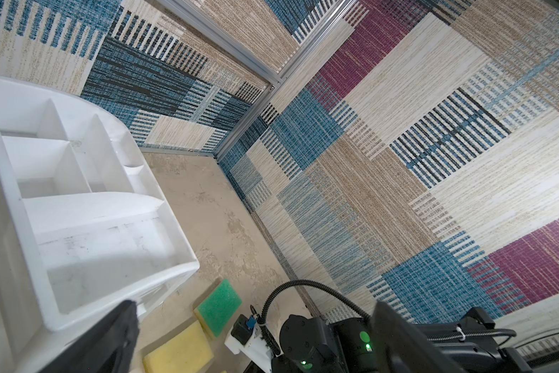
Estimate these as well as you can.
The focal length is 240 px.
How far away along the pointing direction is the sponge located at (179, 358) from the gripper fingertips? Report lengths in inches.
7.0
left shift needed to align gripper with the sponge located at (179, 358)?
Yes
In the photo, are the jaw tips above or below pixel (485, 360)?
Above
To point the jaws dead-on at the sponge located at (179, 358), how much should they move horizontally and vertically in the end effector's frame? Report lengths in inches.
5.4 left / 14.4 down
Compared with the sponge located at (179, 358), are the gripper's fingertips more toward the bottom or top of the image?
Top
